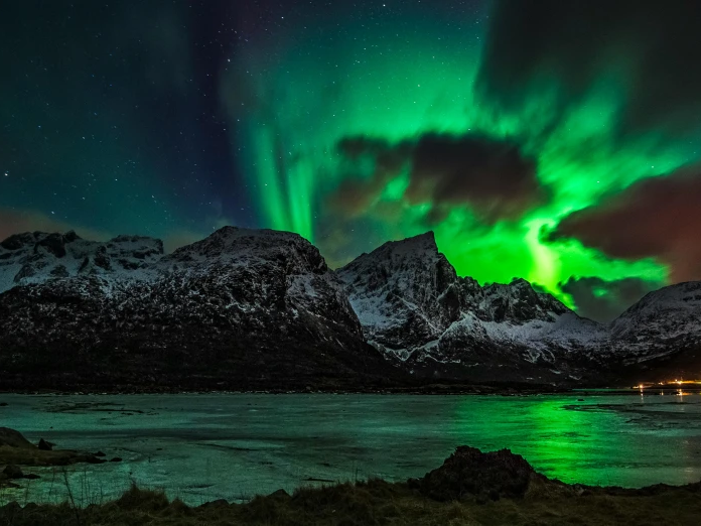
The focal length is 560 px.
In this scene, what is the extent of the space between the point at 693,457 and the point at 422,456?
14454 mm

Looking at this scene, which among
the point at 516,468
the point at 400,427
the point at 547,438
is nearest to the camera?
the point at 516,468

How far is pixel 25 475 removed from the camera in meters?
21.7

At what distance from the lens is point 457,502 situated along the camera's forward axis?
51.2 feet

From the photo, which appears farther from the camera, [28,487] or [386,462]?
[386,462]

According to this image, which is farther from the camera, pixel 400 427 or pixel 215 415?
pixel 215 415

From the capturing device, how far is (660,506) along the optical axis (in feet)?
52.3

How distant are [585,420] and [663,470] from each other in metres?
41.2

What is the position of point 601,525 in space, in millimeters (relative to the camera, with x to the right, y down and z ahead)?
(6129, 6411, 13494)

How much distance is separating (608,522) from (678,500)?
434 cm

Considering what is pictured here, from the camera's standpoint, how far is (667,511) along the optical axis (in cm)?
1521

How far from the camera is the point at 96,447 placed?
1318 inches

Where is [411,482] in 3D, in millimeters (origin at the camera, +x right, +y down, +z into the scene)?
(2079, 7472, 19004)

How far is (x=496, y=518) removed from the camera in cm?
1448

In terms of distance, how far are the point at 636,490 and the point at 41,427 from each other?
154 ft

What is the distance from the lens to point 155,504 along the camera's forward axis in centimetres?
1483

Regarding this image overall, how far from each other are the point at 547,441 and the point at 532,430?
1021cm

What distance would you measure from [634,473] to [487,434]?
20185 millimetres

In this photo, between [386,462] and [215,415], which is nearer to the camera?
[386,462]

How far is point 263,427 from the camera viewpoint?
50.8 meters

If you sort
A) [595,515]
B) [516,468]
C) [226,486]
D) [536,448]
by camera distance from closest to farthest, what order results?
[595,515] < [516,468] < [226,486] < [536,448]

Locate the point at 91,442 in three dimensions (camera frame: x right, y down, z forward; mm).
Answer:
(-16564, 11537, 36298)

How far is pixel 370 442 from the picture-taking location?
38.1 metres
